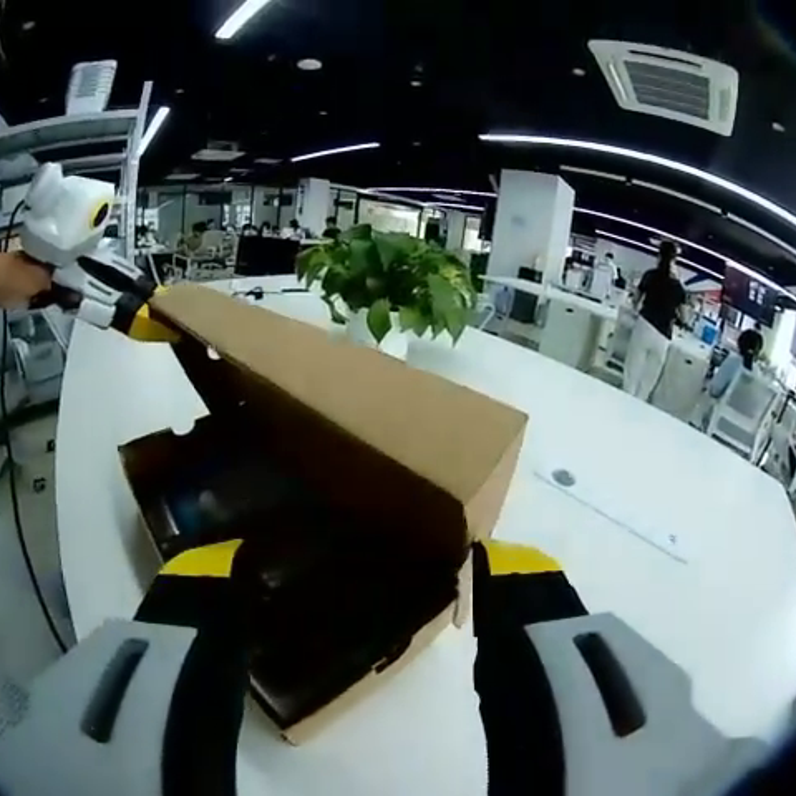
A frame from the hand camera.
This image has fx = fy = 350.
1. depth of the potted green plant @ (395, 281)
62.1 centimeters.
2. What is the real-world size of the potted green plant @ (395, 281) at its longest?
36.5 centimeters.
